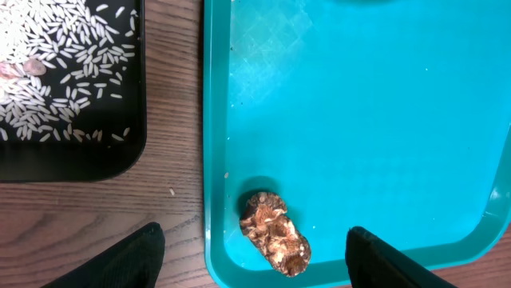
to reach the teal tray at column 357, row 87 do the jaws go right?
Yes.
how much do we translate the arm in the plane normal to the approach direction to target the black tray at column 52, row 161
11.4 cm left / 0.1 cm up.
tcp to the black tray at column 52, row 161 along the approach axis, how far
5.4 cm.
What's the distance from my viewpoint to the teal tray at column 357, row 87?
19.6 cm.
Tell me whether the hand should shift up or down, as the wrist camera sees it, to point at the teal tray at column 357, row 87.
Up.
